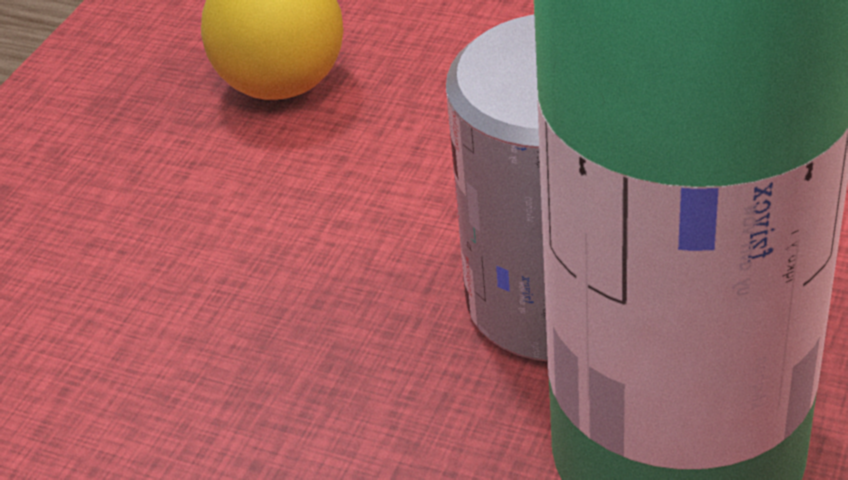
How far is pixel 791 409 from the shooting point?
452mm

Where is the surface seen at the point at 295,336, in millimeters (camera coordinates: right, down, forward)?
(-50, 37, 567)

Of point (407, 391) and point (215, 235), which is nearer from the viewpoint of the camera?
point (407, 391)

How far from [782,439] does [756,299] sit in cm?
7.2

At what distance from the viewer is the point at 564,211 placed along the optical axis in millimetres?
413

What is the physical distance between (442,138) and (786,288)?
0.864 ft

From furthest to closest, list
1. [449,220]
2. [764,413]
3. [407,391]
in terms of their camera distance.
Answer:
[449,220], [407,391], [764,413]

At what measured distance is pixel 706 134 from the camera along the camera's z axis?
366 millimetres

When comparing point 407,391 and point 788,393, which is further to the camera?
point 407,391

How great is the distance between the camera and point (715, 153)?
0.370 m

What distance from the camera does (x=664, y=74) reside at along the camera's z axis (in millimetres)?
356

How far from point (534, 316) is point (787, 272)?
0.137 meters

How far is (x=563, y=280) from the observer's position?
433 mm

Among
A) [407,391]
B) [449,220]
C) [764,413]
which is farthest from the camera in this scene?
[449,220]

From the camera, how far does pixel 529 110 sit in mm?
480

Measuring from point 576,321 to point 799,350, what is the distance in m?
0.066

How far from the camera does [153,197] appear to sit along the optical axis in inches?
25.04

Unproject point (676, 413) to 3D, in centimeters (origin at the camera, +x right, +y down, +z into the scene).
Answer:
(7.5, 5.2, 43.8)

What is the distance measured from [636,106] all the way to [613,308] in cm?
7.5

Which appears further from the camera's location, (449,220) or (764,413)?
(449,220)

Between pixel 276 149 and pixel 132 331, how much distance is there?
0.389 ft

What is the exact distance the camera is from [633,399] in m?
0.440

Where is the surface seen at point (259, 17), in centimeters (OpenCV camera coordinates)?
(-7.1, -9.6, 63.4)
